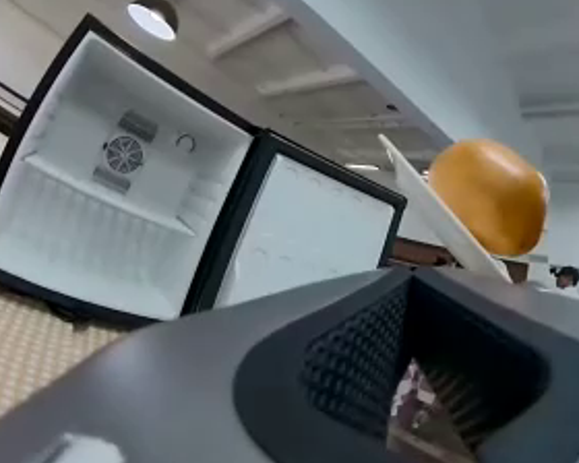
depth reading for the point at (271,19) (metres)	3.76
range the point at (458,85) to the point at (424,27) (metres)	0.71
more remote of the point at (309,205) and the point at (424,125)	point at (424,125)
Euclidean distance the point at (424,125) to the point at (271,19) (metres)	2.83
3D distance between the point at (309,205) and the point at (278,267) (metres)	0.15
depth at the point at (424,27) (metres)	1.98
